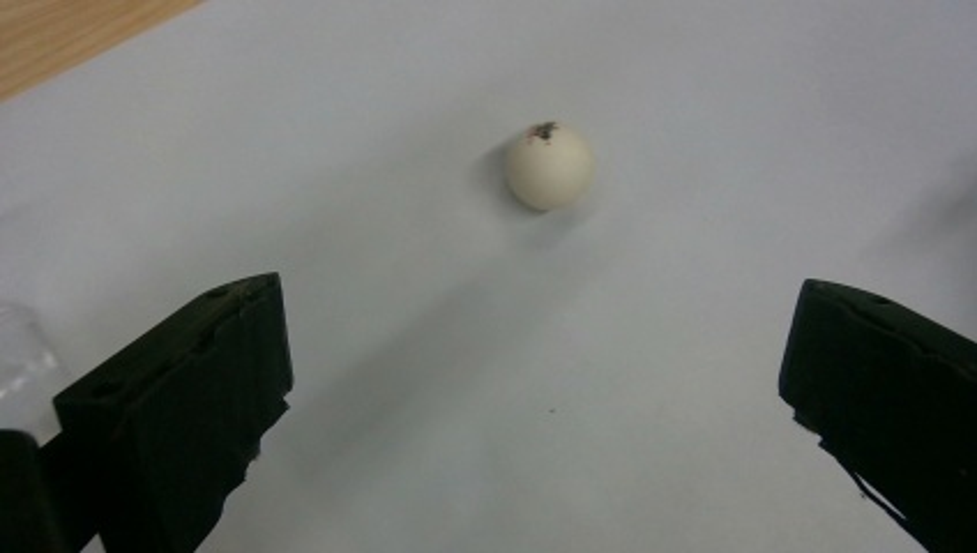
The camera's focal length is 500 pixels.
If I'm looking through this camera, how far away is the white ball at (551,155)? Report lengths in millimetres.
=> Depth: 213 millimetres.
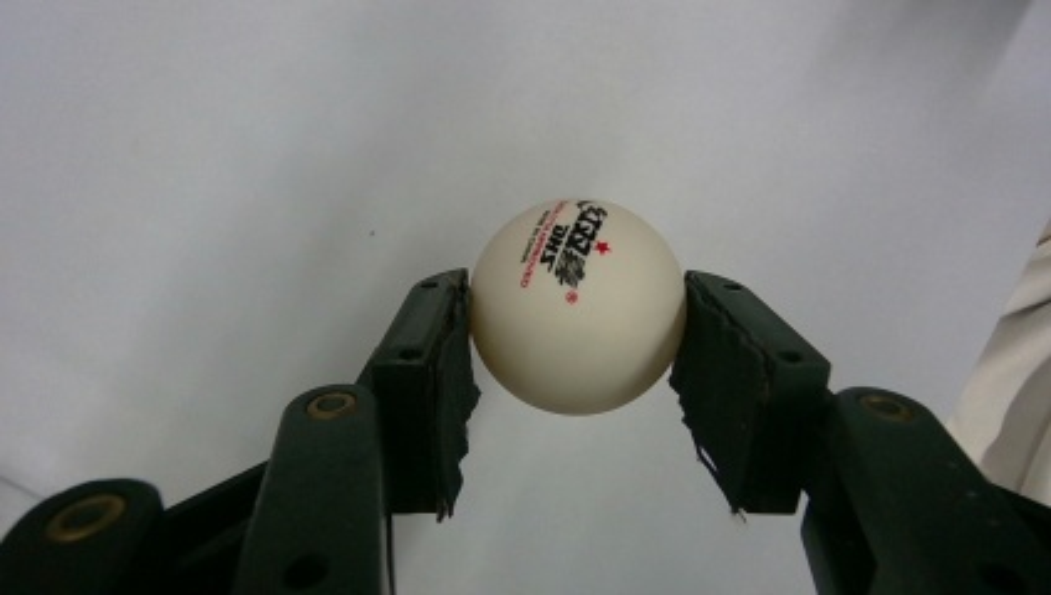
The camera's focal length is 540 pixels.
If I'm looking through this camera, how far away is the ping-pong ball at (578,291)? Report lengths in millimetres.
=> Depth: 86 millimetres.
